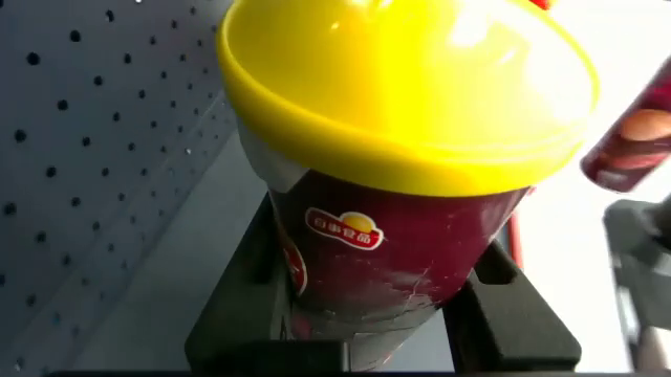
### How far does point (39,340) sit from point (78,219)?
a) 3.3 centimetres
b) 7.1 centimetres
b

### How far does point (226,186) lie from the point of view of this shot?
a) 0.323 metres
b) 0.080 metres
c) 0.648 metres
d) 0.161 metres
a

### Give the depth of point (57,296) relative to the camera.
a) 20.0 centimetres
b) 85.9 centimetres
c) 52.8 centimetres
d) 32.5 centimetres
a

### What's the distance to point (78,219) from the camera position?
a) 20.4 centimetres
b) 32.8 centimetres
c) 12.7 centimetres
a

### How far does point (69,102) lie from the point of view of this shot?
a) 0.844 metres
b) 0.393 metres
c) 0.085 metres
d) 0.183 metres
d

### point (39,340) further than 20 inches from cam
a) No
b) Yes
a

